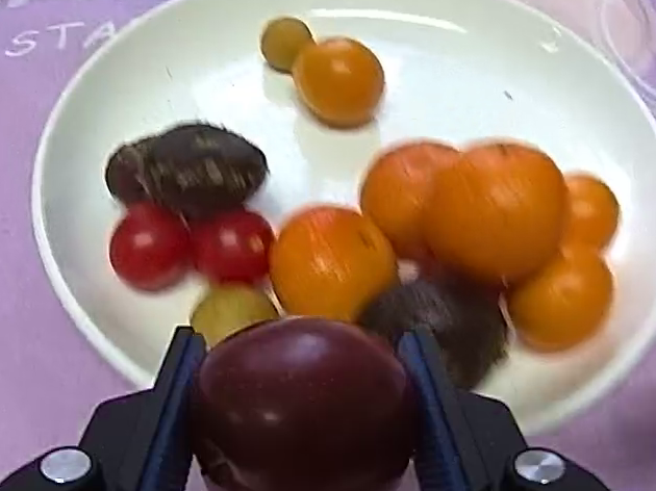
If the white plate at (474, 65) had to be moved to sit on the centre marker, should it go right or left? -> left
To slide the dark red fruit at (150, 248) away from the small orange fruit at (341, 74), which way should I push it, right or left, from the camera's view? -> left
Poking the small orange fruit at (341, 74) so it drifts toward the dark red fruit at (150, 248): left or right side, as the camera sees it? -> right
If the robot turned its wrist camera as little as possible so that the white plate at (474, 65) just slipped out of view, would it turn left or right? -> left
